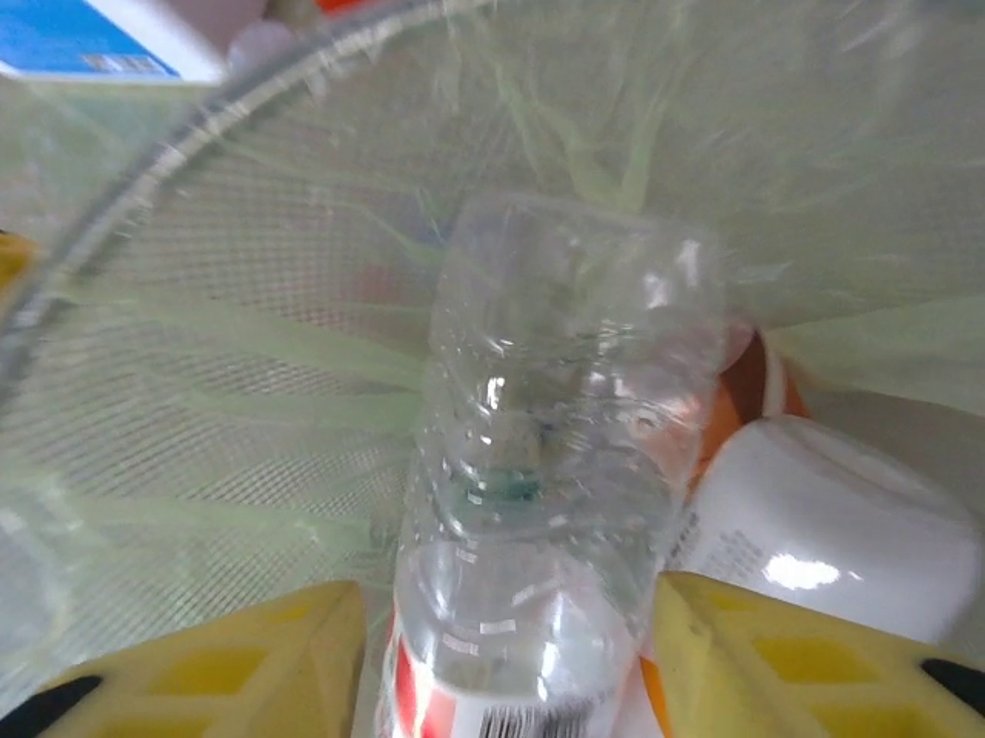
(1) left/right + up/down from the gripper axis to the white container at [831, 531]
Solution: Right: 7.8 centimeters, then down: 2.2 centimeters.
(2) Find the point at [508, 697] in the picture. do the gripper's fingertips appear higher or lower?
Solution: Higher.
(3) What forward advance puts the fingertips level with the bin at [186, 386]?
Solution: 7.5 centimeters.
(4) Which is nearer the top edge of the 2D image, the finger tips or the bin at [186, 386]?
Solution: The bin at [186, 386].
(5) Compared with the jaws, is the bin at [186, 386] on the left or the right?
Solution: Left.
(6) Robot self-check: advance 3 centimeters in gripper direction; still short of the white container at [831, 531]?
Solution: Yes.
